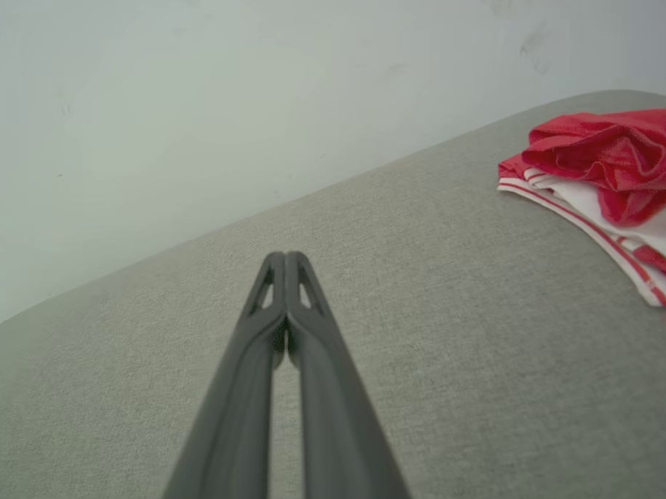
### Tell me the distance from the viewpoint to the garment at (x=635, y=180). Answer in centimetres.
21.0 centimetres

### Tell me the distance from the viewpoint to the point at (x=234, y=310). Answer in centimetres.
31.4 centimetres

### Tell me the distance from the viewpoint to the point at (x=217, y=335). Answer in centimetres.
29.4 centimetres

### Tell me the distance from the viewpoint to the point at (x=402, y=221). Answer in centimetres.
33.2 centimetres

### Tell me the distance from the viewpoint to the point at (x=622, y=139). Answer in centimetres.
22.1 centimetres

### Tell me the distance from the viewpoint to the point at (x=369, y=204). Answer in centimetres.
38.3 centimetres

